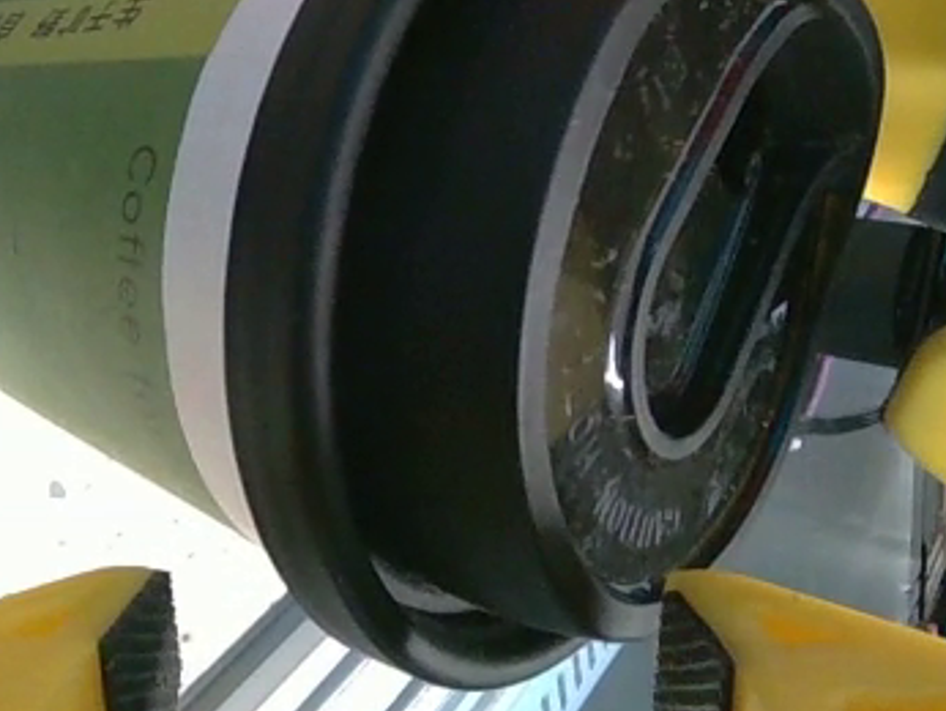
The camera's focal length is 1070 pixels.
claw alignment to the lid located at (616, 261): right 16 mm, up 33 mm
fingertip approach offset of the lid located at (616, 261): 7 mm
